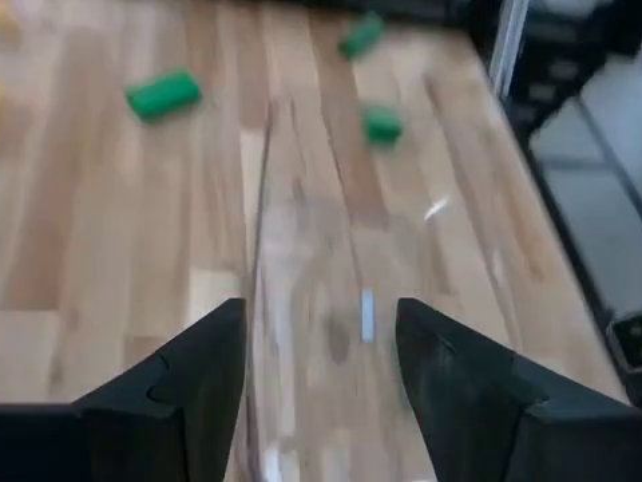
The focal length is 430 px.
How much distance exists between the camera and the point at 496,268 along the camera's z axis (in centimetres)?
40.7

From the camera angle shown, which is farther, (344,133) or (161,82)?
(344,133)

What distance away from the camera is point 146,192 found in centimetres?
33.7

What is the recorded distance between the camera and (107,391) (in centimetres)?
5.9

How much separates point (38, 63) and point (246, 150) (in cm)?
20.2

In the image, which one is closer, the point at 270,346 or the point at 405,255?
the point at 270,346

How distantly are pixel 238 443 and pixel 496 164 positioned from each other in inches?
15.00

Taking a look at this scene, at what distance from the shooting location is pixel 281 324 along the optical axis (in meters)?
0.32

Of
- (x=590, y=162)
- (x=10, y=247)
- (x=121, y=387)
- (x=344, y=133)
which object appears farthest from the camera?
(x=590, y=162)

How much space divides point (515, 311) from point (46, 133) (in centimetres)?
42.4

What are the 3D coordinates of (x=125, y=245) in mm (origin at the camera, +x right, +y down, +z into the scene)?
(-146, 3, 311)

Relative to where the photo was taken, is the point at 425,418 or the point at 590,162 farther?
the point at 590,162

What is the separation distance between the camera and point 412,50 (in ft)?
1.76

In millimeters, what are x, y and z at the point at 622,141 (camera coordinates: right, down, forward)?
(1261, -418, 1912)

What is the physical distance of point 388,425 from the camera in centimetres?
30.7

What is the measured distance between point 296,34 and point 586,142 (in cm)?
186.2

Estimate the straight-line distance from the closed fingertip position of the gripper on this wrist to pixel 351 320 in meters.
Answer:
0.23

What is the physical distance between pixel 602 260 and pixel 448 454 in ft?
5.94

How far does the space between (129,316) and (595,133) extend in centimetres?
220.6

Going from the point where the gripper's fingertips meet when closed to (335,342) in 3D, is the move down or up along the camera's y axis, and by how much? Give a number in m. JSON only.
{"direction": "down", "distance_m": 0.055}

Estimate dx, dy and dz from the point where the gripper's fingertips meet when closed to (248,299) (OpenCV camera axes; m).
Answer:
(-0.056, 0.023, 0.210)

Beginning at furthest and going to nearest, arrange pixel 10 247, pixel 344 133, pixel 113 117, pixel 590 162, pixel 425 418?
pixel 590 162 → pixel 344 133 → pixel 113 117 → pixel 10 247 → pixel 425 418

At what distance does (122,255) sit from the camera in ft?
1.01

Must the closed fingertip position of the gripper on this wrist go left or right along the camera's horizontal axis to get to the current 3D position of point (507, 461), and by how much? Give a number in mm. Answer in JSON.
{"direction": "right", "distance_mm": 26}

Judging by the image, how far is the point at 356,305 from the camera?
345 mm

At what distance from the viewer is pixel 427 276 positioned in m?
0.38

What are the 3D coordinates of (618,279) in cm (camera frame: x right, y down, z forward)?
(103.3, 13.3, 158.3)
